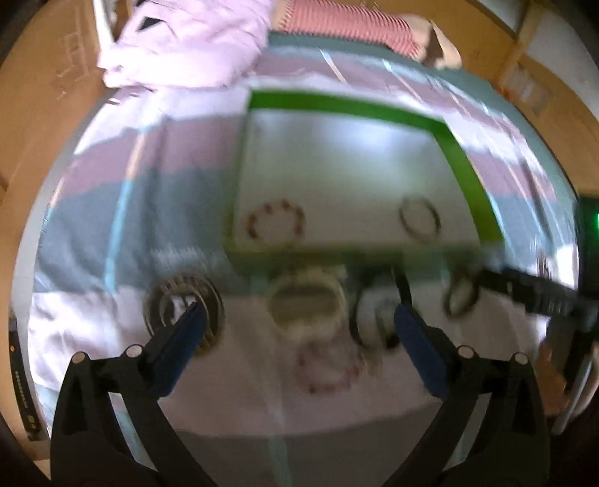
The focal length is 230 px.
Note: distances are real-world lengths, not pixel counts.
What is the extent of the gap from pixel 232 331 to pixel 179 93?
0.429 m

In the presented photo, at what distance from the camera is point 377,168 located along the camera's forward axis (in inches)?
11.31

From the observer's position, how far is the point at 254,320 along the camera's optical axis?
0.191m

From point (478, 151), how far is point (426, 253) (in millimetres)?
408

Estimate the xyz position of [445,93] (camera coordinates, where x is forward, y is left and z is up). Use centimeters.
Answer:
(49.0, -44.4, 44.1)

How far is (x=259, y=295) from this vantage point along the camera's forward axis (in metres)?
0.202

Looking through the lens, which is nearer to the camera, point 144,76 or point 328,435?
point 328,435

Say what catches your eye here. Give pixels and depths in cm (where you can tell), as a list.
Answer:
- shallow box (461, 157): 24.0 cm
- striped cloth (112, 232): 20.6 cm
- red bead bracelet (330, 371)
- beaded red bracelet (275, 223)
- wide dark ring (213, 307)
- pale bangle (305, 304)

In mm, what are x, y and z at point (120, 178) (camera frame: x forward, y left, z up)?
(241, 248, 83)

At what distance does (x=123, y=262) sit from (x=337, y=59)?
640 millimetres

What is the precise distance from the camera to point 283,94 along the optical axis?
0.242 metres

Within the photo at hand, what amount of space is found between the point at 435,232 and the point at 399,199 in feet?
0.205

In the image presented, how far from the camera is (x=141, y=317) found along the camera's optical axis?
16.4 centimetres

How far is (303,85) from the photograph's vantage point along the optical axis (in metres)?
0.375

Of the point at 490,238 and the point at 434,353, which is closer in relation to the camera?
the point at 434,353

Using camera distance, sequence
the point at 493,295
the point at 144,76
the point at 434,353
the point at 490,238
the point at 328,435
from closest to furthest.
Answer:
1. the point at 434,353
2. the point at 328,435
3. the point at 490,238
4. the point at 493,295
5. the point at 144,76

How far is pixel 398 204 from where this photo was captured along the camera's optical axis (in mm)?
264

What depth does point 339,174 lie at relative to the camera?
274 mm
